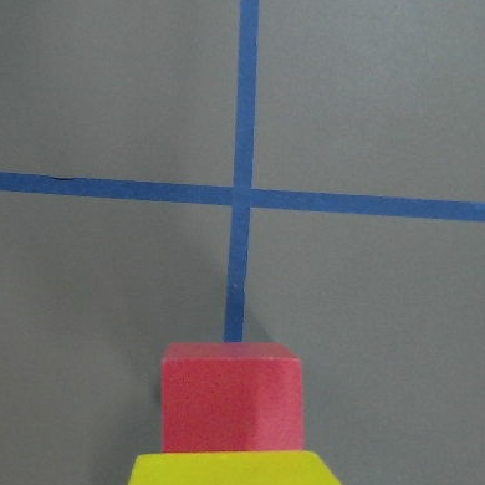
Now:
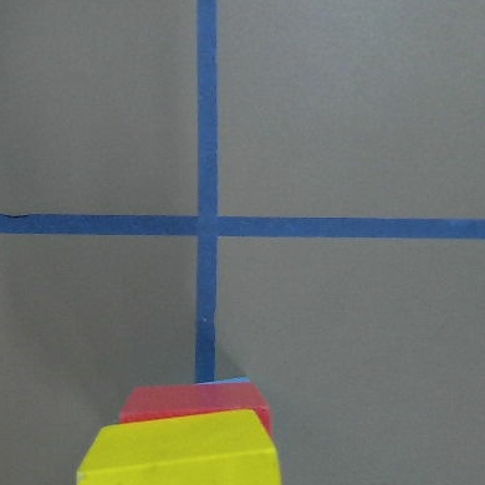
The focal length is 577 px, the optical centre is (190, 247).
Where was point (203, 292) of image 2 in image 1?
[234, 259]
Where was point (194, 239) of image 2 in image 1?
[228, 208]
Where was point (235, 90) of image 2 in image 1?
[274, 70]
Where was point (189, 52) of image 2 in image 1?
[232, 33]
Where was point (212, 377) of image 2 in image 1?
[240, 338]
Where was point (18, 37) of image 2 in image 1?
[72, 12]
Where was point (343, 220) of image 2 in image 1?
[372, 198]
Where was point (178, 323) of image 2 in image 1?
[209, 288]
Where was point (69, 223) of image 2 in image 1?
[111, 188]
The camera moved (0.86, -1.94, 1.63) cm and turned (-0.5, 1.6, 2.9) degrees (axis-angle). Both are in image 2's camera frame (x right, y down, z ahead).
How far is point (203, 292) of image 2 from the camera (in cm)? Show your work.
In image 1: (234, 259)
Lens distortion: small
Without the rotation = (234, 259) rotated by (0.5, -1.6, -2.9) degrees = (218, 252)
Disparity in y = 252 - 292 = -40 px
Pixels from centre = 252 - 247 = 5 px
Depth = (focal length * move down - pixels from centre * move ahead) / disparity = (577 * (-1.94) - 5 * 1.63) / (-40) = (-1119.38 - 8.15) / (-40) = -1127.53 / (-40) = 28.2 cm
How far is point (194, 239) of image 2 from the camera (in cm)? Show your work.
In image 1: (228, 208)
Lens distortion: small
Without the rotation = (228, 208) rotated by (0.5, -1.6, -2.9) degrees = (210, 202)
Disparity in y = 202 - 239 = -37 px
Pixels from centre = 202 - 247 = -45 px
Depth = (focal length * move down - pixels from centre * move ahead) / disparity = (577 * (-1.94) - (-45) * 1.63) / (-37) = (-1119.38 - (-73.35)) / (-37) = -1046.03 / (-37) = 28.3 cm
